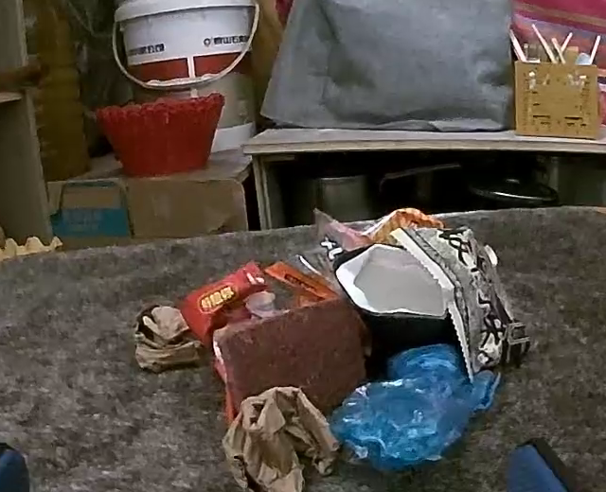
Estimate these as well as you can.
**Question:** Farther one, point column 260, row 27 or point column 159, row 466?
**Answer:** point column 260, row 27

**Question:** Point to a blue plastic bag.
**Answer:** column 412, row 404

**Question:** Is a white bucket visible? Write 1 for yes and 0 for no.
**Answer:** 1

